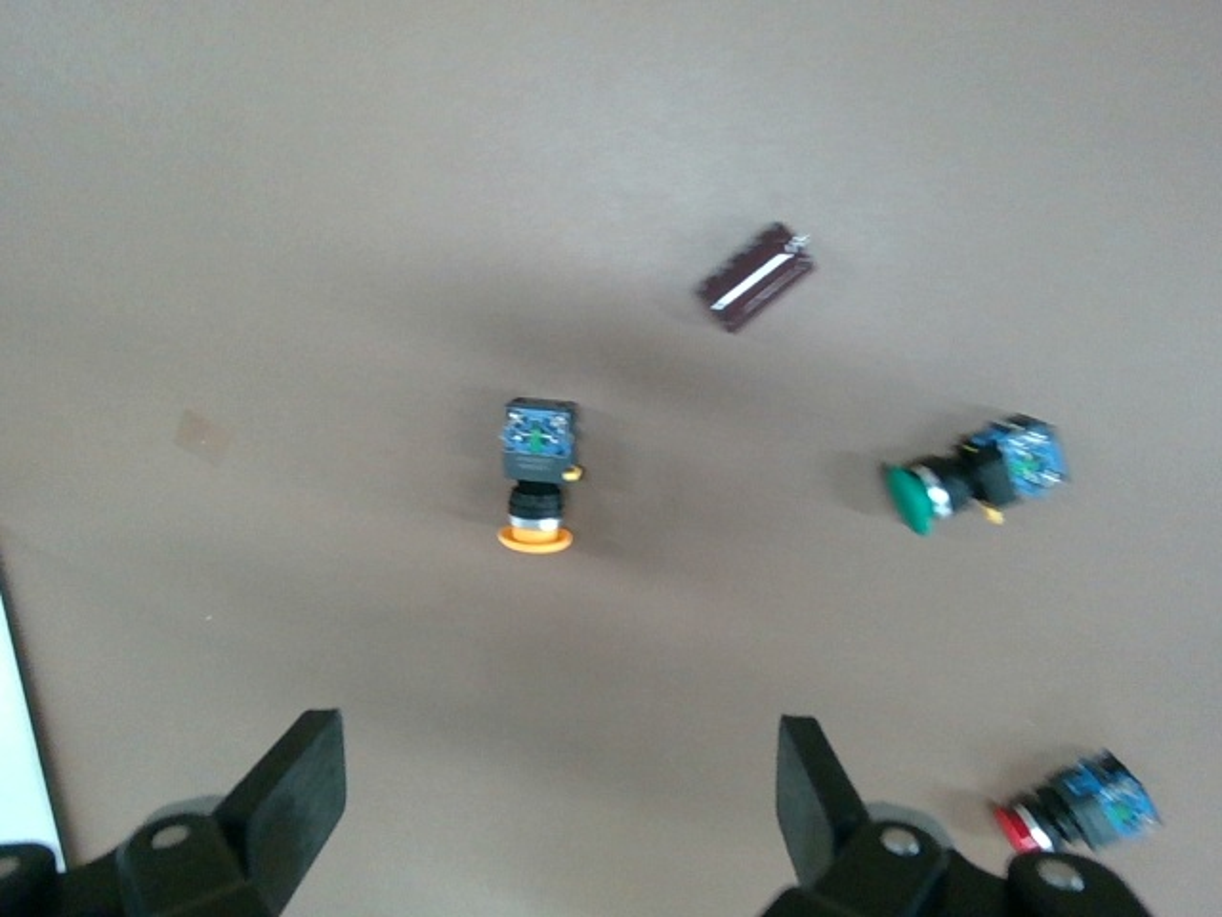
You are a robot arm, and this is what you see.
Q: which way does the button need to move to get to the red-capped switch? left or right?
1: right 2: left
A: 1: right
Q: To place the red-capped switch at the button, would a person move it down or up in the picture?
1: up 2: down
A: 1: up
